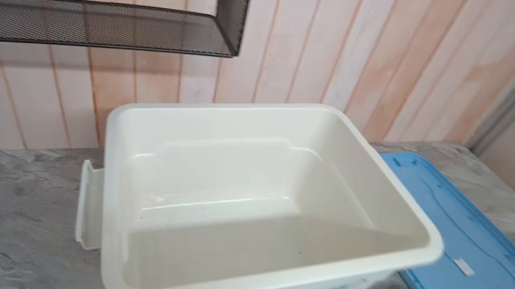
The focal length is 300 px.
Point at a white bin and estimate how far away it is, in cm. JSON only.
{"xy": [259, 214], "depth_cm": 50.3}
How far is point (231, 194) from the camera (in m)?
0.504
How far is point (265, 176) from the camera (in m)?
0.499
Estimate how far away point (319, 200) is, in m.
0.468
